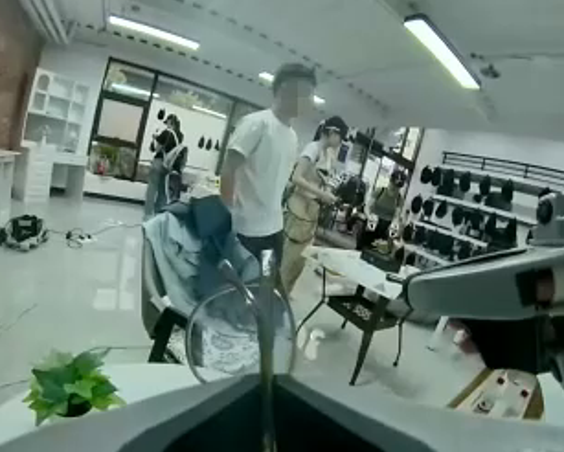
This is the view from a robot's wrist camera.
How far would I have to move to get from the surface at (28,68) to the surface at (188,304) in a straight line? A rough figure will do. 4.5 m
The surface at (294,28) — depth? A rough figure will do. 2.8 m
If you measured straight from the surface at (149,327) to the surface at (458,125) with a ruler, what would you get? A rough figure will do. 4.9 m
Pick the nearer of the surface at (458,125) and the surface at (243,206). the surface at (243,206)
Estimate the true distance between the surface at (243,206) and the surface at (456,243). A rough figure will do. 2.9 m
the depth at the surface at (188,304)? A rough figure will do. 0.9 m
